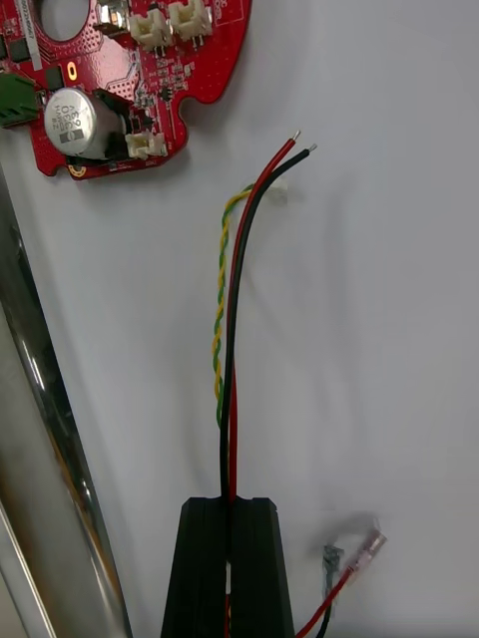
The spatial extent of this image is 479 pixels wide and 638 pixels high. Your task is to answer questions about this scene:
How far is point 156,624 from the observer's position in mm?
169

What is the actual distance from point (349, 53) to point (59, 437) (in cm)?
15.6

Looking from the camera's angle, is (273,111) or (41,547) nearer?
(273,111)

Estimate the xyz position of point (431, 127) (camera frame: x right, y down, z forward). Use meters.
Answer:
(0.057, -0.055, 0.111)

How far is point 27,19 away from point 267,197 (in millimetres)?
84

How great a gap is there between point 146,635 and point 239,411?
117mm

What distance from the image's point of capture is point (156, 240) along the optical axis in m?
0.13

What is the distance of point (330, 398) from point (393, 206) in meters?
0.07

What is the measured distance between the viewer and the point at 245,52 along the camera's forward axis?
0.364 feet

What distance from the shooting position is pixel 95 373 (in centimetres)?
14.2

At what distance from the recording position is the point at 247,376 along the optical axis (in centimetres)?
13.7

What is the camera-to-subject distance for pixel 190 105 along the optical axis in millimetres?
116

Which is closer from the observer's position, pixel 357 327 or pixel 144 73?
pixel 144 73

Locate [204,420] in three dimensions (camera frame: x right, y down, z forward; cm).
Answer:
(-1.0, 3.7, 14.2)

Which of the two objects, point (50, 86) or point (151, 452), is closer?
point (50, 86)

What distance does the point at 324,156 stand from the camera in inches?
4.57

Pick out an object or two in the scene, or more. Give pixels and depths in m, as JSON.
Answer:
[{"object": "round red circuit board", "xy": [111, 70], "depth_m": 0.107}]

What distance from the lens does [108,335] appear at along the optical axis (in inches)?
5.42
